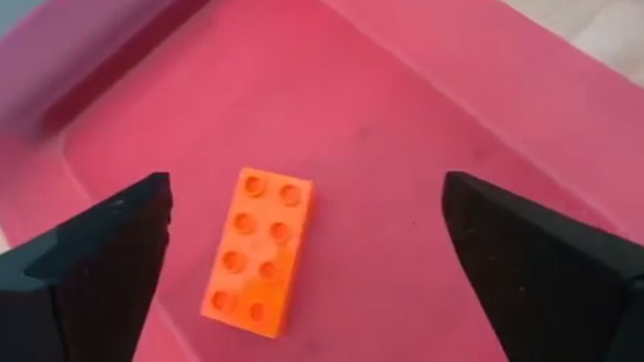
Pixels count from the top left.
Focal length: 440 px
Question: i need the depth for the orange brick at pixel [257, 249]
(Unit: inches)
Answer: 7.1 inches

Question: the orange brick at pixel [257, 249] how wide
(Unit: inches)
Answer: 1.3 inches

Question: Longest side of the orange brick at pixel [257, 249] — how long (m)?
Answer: 0.063 meters

